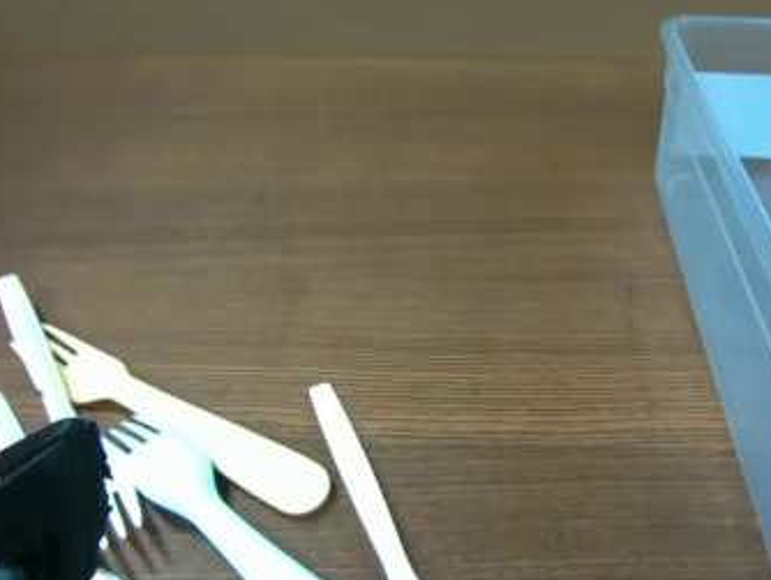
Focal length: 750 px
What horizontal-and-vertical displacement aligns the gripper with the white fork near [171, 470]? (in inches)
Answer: 4.1 inches left and 5.3 inches down
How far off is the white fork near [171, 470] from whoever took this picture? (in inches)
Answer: 10.5 inches
